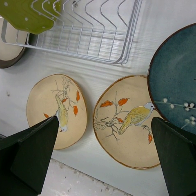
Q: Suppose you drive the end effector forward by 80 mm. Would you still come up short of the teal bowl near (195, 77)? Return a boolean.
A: true
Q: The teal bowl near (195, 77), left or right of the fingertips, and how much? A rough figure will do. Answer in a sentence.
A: I'd say 173 mm to the right.
